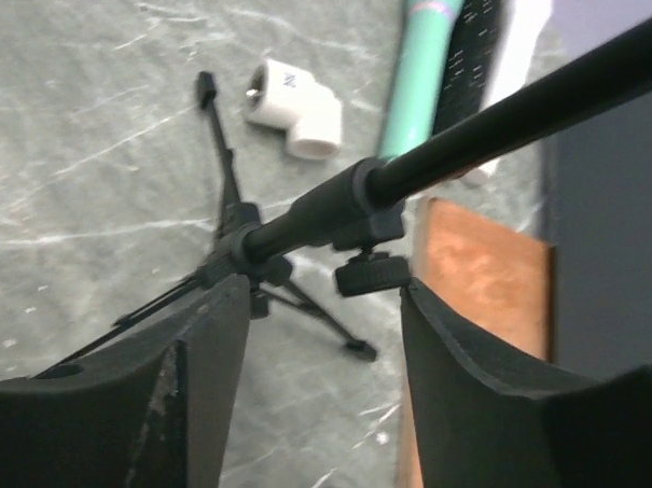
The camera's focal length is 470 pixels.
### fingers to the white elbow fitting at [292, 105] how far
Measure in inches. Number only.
6.1

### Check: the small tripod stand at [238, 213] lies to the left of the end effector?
yes

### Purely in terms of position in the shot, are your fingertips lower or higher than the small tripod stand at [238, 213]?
lower

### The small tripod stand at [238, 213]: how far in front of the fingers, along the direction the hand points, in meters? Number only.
0.057

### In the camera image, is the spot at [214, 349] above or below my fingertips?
below

